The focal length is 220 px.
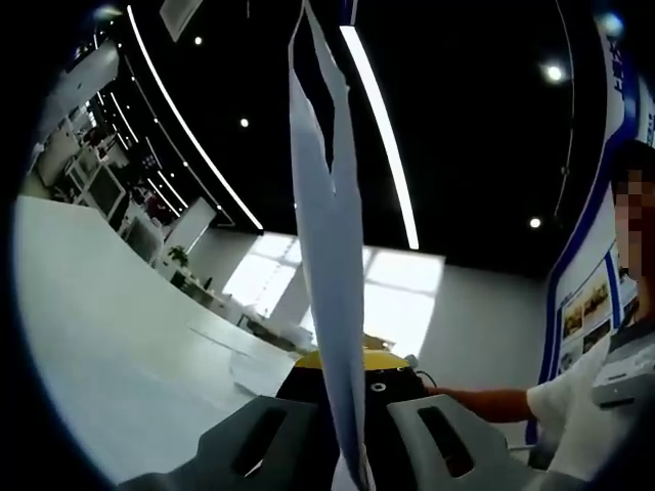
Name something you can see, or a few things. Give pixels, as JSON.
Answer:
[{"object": "lifted sheets", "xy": [331, 256]}]

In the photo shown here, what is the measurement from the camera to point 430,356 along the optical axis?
2.128 metres

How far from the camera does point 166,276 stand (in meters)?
2.144

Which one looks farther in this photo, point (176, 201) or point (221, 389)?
point (176, 201)

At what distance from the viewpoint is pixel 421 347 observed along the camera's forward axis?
2242 mm

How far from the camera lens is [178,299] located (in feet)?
1.938

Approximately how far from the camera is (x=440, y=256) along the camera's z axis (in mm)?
2945

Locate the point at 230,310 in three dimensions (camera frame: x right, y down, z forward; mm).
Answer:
(-1970, 1077, 3132)

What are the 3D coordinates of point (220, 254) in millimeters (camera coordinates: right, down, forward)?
(-3407, 210, 5053)

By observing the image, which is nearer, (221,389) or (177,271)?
(221,389)

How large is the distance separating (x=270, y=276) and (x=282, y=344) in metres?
1.706

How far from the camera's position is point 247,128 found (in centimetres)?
277.1

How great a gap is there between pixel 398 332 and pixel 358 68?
109.63 inches

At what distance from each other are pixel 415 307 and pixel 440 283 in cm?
47.5

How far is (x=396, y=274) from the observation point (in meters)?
3.030

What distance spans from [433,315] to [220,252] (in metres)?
5.277

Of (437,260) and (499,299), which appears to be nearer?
(499,299)

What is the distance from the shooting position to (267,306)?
3429 mm
